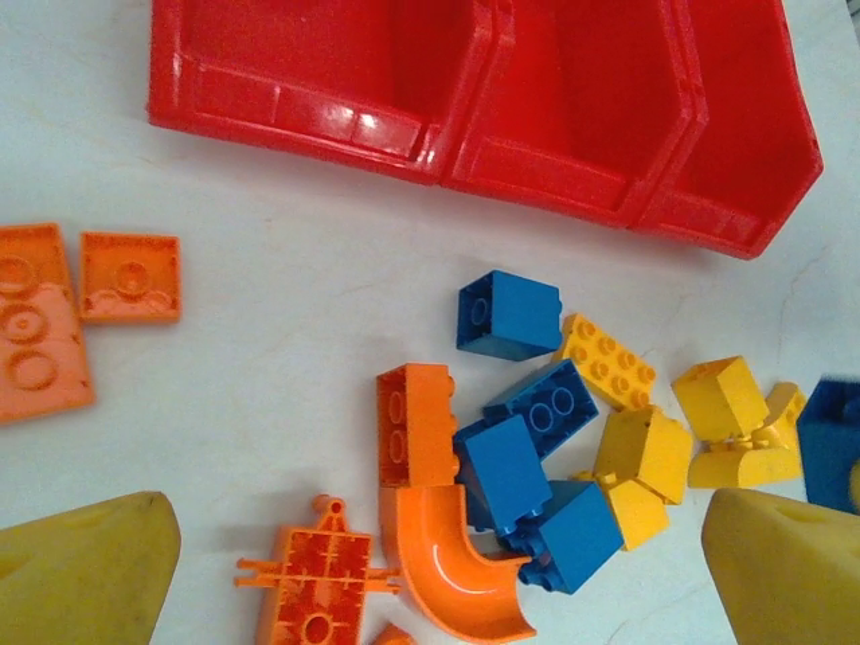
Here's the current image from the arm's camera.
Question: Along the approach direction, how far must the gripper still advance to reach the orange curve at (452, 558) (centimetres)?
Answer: About 8.3 centimetres.

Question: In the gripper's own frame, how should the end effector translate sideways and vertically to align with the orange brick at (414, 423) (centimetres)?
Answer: 0.9 centimetres to the left and 5.2 centimetres down.

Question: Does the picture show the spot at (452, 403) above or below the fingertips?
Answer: Above.

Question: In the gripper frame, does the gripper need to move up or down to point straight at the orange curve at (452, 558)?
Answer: Down.

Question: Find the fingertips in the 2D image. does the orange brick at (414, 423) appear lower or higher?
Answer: Higher.

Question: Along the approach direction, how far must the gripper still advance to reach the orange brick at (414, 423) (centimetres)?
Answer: About 9.8 centimetres.

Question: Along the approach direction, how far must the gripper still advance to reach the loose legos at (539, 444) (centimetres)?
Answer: About 12.9 centimetres.

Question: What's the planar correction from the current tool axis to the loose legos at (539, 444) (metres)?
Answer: 0.048 metres to the right and 0.086 metres down.

